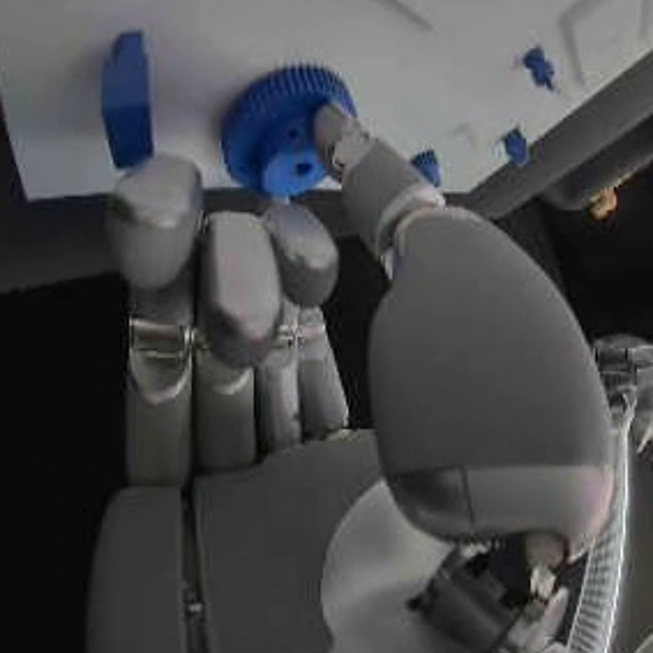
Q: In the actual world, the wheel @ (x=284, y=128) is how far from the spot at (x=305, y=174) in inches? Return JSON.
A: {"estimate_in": 1.1}
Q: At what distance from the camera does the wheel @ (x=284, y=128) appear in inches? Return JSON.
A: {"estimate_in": 4.2}
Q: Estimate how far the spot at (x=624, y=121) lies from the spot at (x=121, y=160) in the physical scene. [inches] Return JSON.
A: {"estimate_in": 25.2}
